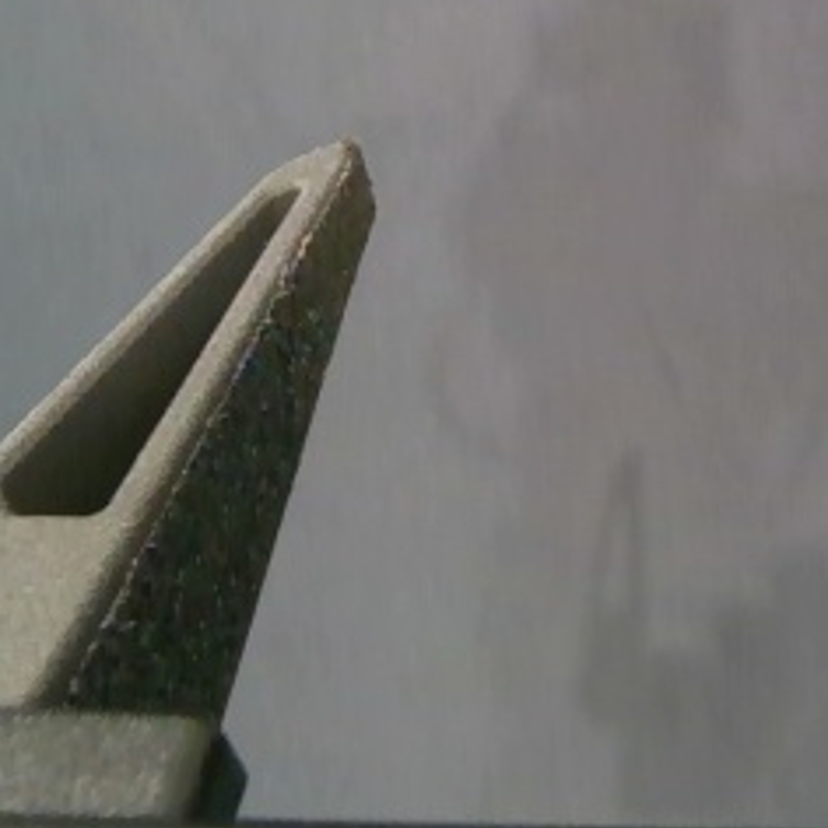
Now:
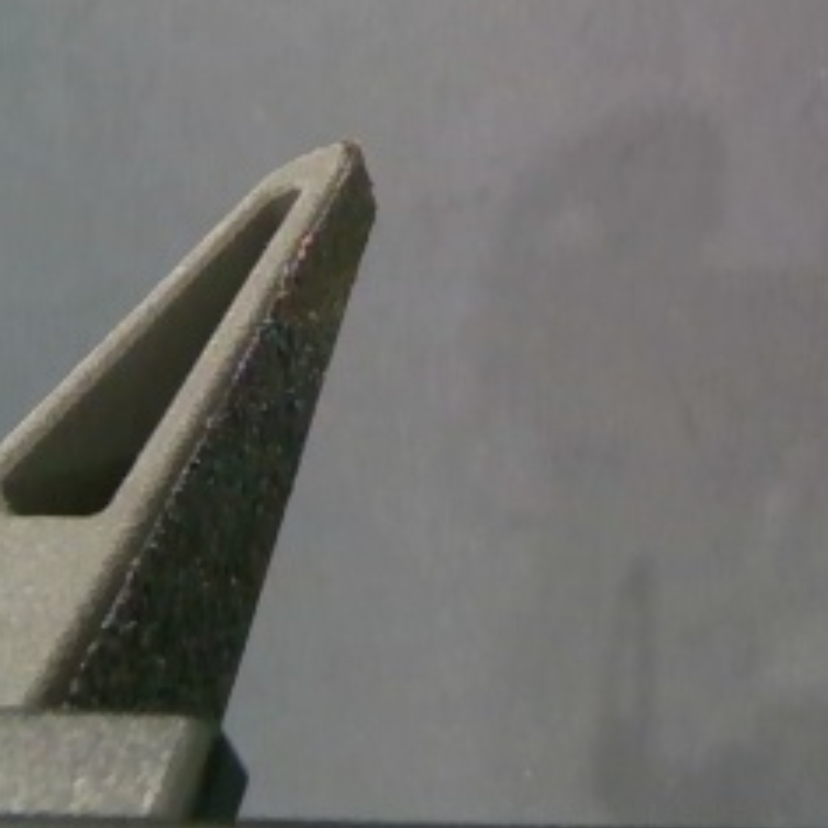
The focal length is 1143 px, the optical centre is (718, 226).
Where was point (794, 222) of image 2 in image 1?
[784, 138]
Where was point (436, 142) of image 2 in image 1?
[377, 53]
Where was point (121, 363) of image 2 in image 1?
on the gripper
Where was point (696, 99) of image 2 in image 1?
out of view
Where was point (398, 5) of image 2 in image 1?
out of view
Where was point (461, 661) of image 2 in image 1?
[423, 635]
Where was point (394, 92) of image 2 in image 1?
out of view
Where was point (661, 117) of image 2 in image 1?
[630, 19]
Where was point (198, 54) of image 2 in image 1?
out of view
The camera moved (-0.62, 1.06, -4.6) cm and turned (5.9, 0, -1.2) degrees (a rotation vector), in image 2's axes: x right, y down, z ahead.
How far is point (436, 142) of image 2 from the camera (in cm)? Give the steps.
Same point in image 1: (377, 53)
Lens distortion: small
With the camera's turn undone = (377, 53) rotated by (-5.9, 0, 1.2) degrees = (383, 165)
Parallax in x = 383 − 436 = -53 px
Pixels from centre = 383 − 718 = -335 px
Depth = (focal length × move right − pixels from centre × move ahead) ÷ parallax = (1143 × (-0.62) − (-335) × (-4.6)) ÷ (-53) = (-708.66 − 1541) ÷ (-53) = -2249.66 ÷ (-53) = 42.4 cm
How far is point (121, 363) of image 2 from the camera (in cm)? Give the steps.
Same point in image 1: it moves with the camera, so can't triangulate
Depth by eye ≈ 8.9 cm
